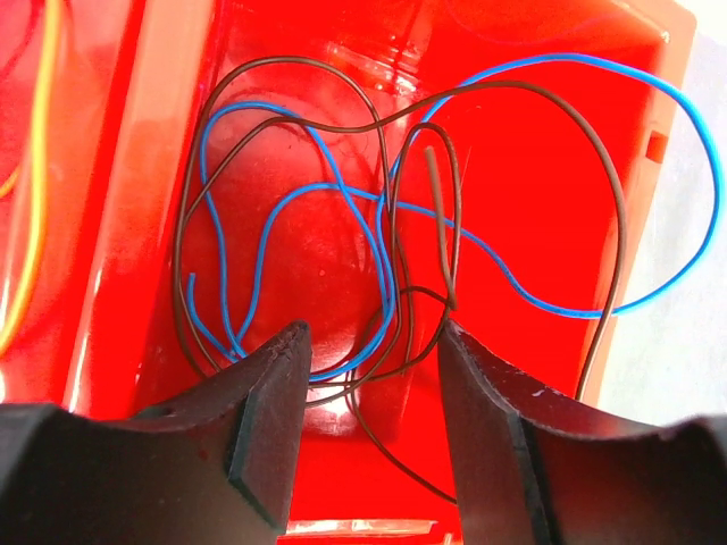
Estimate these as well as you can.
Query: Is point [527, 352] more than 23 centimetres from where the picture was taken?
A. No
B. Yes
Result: A
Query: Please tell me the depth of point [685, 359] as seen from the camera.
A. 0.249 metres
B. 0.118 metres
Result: A
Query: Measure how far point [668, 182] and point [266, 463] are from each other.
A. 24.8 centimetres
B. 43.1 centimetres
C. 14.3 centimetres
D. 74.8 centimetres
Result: A
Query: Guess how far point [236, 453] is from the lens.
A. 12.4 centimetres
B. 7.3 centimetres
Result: B
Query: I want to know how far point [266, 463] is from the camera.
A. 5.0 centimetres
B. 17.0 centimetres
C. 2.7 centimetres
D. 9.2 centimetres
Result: D
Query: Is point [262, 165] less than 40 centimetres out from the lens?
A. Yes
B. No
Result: A
